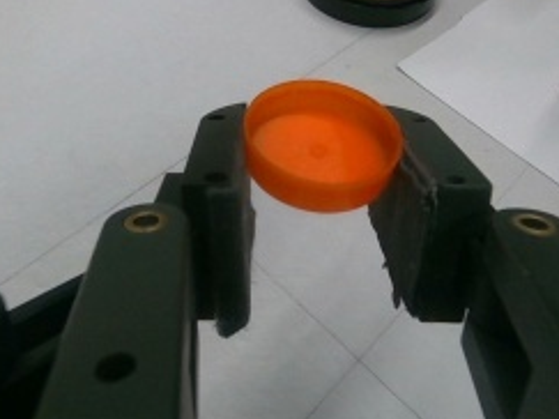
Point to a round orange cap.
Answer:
[320, 146]

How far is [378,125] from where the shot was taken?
0.086m

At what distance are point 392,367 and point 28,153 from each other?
14.4cm

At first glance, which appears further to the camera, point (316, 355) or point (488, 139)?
point (488, 139)

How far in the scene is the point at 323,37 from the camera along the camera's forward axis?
22.5 cm

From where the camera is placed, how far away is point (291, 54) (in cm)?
21.8

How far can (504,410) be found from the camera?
67 millimetres

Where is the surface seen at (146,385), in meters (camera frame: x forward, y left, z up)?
(0.047, 0.013, -0.016)

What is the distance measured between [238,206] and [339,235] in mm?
99

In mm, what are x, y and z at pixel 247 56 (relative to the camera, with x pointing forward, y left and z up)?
(215, 14, 67)

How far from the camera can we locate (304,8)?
236 mm

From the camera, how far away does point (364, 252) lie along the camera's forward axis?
168mm

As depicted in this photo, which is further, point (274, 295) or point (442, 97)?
point (442, 97)

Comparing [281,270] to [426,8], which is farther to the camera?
[426,8]

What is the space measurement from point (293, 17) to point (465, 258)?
0.184 m

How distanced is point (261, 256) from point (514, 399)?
0.105 metres

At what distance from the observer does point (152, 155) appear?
18.3cm

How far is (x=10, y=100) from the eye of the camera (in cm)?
19.3
